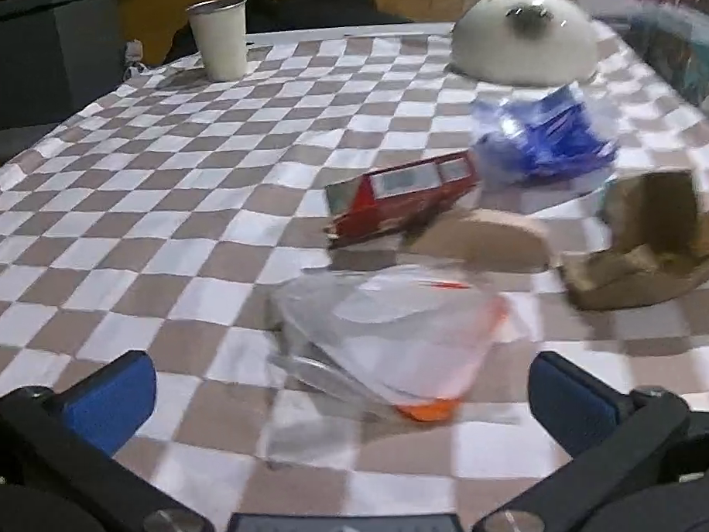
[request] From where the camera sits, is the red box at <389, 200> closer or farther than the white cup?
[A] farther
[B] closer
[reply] B
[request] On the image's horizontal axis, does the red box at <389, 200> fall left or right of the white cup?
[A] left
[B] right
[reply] B
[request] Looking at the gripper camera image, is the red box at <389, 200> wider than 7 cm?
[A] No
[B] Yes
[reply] A
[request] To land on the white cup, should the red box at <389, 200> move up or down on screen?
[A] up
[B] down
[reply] A
